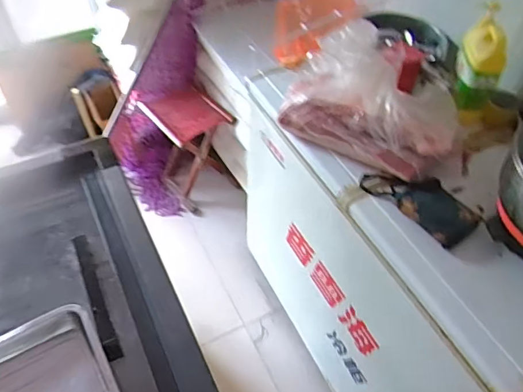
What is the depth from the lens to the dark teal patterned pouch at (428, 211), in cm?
91.3
